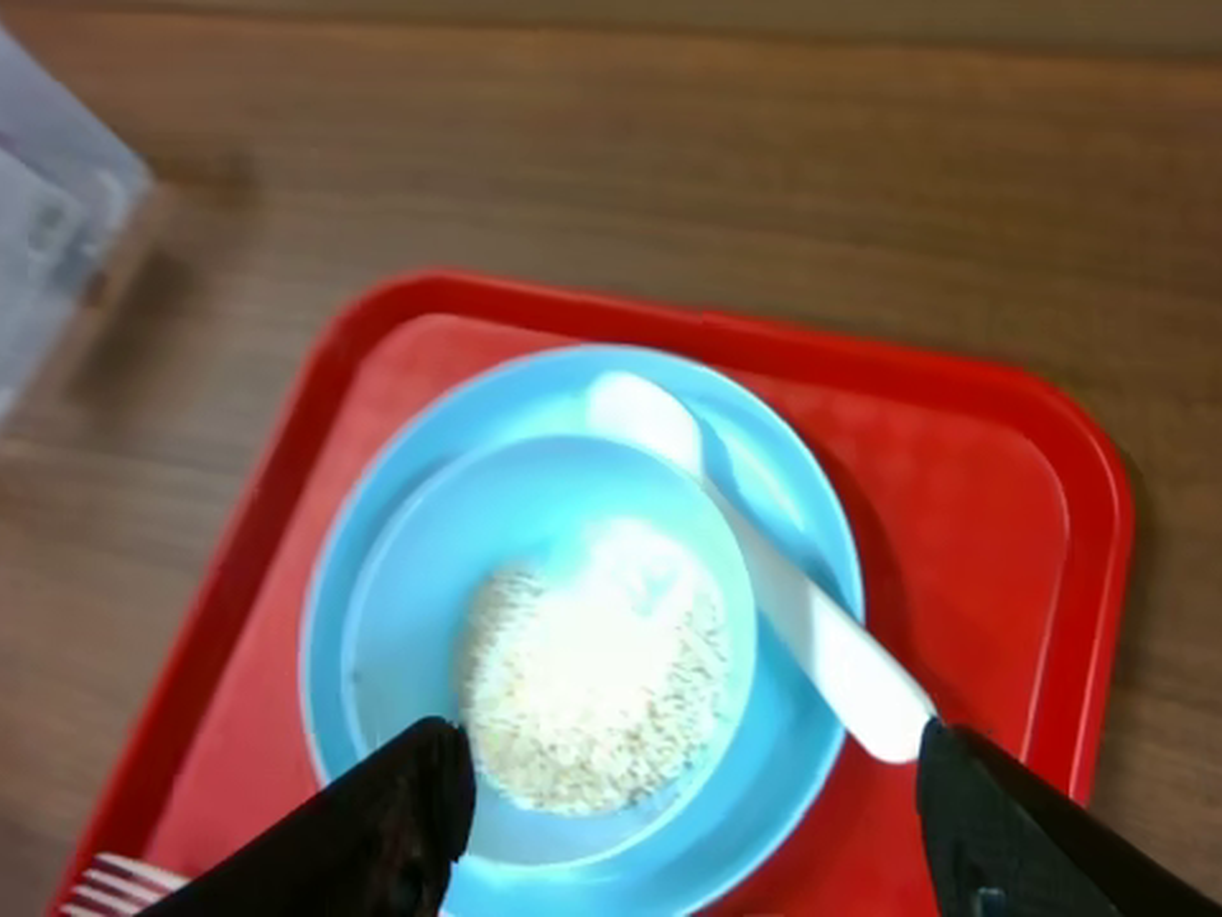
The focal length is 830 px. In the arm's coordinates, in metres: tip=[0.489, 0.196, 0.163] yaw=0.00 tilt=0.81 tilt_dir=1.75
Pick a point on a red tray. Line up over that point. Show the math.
Red tray: at (1009, 485)
Spot straight below the gripper: (794, 768)
Offset right in the picture ≈ 0.070 m
Offset up in the picture ≈ 0.085 m
Picture right, in the arm's axes = (cos(yaw), sin(yaw)) = (cos(0.00), sin(0.00)) = (1.000, 0.000)
Picture up, in the arm's axes = (-sin(yaw), cos(yaw)) = (0.000, 1.000)
Move = offset right × picture right + offset up × picture up = 0.070 × (1.000, 0.000) + 0.085 × (0.000, 1.000) = (0.070, 0.085) m
Target = tip + move = (0.489, 0.196) + (0.070, 0.085) = (0.559, 0.281) m
Length of the move = √(0.070² + 0.085²) = 0.110 m
Already lined up (within 0.02 m)? 0.110 ≥ 0.02, so no
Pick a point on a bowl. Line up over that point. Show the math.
Bowl: at (426, 599)
Spot straight below the gripper: (794, 768)
Offset right in the picture ≈ -0.116 m
Offset up in the picture ≈ 0.051 m
Picture right, in the arm's axes = (cos(yaw), sin(yaw)) = (cos(0.00), sin(0.00)) = (1.000, 0.000)
Picture up, in the arm's axes = (-sin(yaw), cos(yaw)) = (0.000, 1.000)
Move = offset right × picture right + offset up × picture up = -0.116 × (1.000, 0.000) + 0.051 × (0.000, 1.000) = (-0.116, 0.051) m
Target = tip + move = (0.489, 0.196) + (-0.116, 0.051) = (0.373, 0.247) m
Length of the move = √((-0.116)² + 0.051²) = 0.127 m
Already lined up (within 0.02 m)? 0.127 ≥ 0.02, so no
